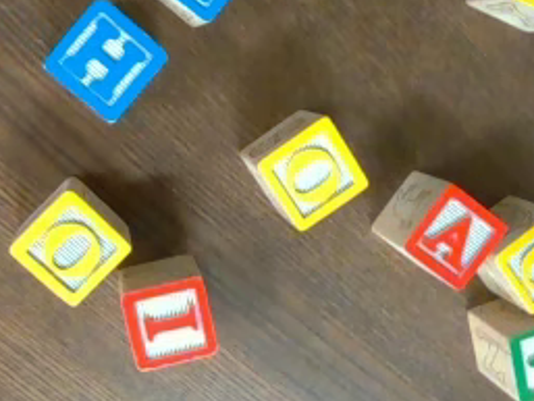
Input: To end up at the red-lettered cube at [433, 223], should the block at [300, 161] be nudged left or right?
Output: right
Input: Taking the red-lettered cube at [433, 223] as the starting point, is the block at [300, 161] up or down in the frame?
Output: up
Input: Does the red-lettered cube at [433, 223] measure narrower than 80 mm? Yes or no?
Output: yes
